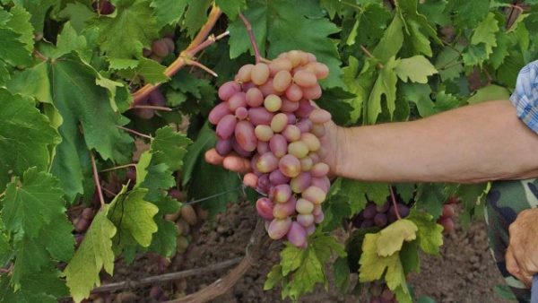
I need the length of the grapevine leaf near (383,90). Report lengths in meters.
Approx. 0.10 m
